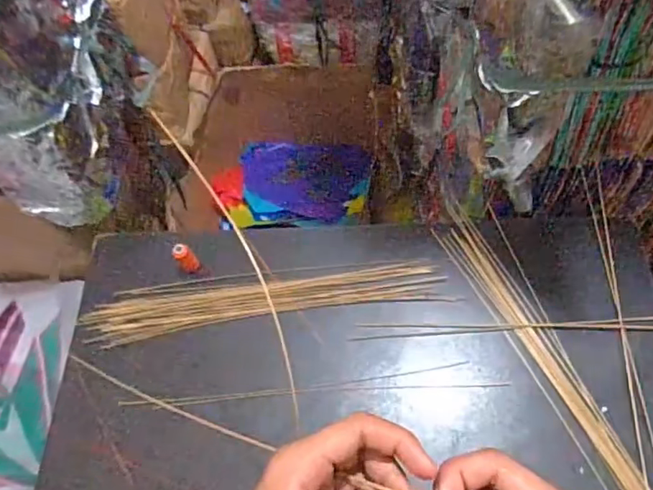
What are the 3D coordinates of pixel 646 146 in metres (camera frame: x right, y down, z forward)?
(0.500, -0.153, 0.801)

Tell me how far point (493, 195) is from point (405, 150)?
69.7 centimetres

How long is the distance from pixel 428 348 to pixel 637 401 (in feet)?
0.863

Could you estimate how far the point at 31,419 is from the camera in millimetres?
1014

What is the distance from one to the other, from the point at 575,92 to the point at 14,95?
0.738m

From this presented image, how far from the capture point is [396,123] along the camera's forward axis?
4.968 feet

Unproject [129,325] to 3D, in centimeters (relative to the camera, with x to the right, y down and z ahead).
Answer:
(-26.3, 10.8, 74.0)

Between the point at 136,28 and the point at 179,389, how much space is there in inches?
31.26

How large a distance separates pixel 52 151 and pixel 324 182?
0.795 meters

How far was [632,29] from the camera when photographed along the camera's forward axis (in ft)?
2.019

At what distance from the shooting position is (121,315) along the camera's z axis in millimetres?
746

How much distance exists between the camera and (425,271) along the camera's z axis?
2.496 ft

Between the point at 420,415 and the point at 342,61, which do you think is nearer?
the point at 420,415

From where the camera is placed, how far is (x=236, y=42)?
163.4 cm

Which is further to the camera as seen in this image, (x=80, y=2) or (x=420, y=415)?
(x=80, y=2)

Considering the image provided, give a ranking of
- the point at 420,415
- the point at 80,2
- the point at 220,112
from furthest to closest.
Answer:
the point at 220,112 → the point at 80,2 → the point at 420,415

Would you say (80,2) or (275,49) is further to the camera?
(275,49)

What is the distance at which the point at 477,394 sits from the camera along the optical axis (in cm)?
66.9

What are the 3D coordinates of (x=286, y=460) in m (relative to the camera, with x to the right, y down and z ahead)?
(-0.020, 0.111, 0.276)

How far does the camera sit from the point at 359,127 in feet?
5.022

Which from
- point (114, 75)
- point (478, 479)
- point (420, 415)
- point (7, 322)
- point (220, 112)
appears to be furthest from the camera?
point (220, 112)

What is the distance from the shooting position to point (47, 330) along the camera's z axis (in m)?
1.056

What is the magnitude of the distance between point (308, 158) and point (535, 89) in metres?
0.873
